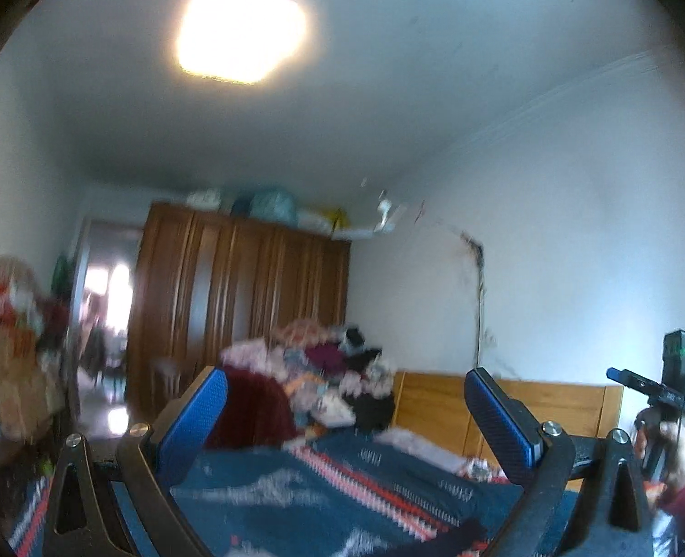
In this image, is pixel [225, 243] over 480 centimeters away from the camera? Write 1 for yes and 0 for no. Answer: 0
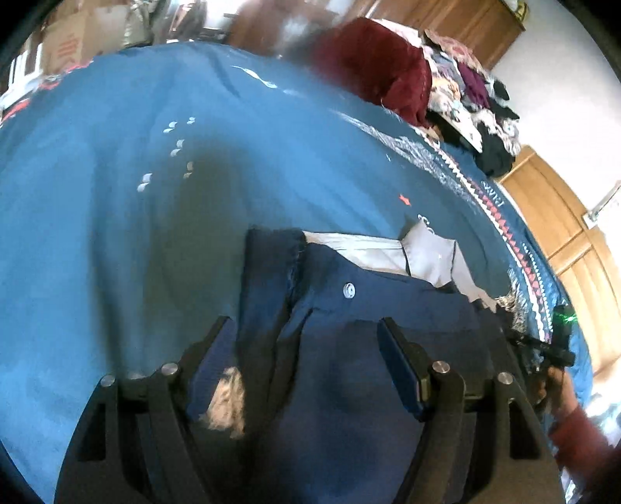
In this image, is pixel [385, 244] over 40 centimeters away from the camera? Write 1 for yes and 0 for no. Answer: 0
